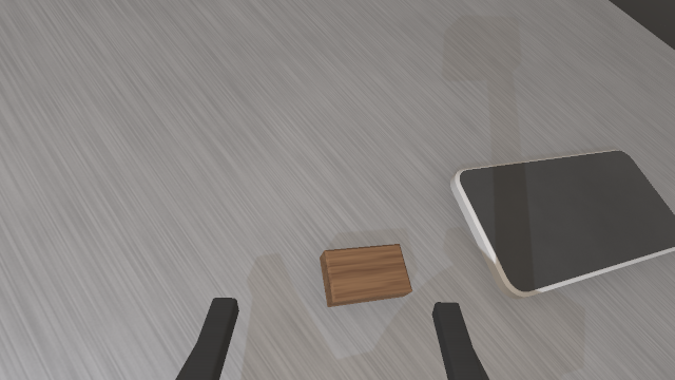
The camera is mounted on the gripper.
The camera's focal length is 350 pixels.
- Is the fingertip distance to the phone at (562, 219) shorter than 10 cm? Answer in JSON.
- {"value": false}
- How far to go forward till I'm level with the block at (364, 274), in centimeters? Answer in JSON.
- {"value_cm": 2}
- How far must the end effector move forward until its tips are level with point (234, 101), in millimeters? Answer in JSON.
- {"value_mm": 104}
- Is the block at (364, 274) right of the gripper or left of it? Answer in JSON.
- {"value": "right"}
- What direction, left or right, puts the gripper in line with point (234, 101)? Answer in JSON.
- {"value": "left"}
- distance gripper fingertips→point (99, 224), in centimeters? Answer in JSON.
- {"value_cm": 10}
